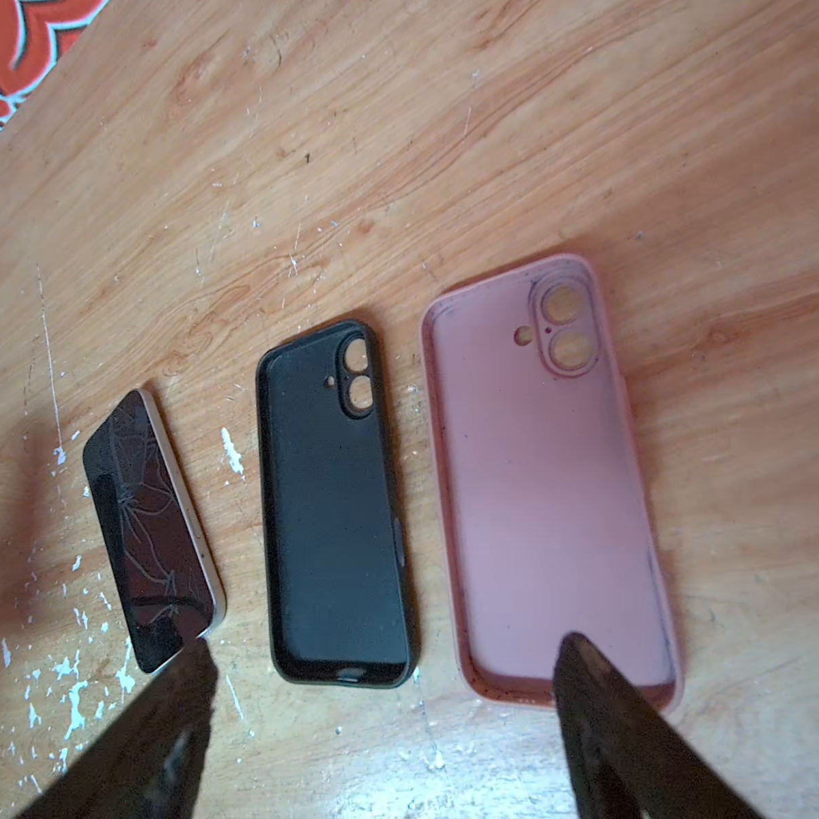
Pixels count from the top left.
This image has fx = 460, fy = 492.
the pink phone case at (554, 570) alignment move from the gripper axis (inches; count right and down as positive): +2.4, +1.6
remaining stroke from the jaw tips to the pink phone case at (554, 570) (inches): 2.5
